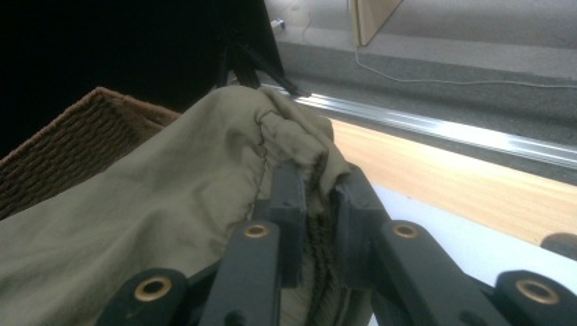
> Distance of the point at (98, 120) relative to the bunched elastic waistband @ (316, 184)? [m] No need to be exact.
~0.51 m
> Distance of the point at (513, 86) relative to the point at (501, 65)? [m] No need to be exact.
~0.15 m
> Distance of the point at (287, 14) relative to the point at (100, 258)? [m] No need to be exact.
~2.40 m
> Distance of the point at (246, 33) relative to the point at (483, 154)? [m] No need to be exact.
~1.15 m
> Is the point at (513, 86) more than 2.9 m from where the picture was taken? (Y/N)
N
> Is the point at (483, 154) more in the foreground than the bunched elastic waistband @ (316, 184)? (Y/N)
N
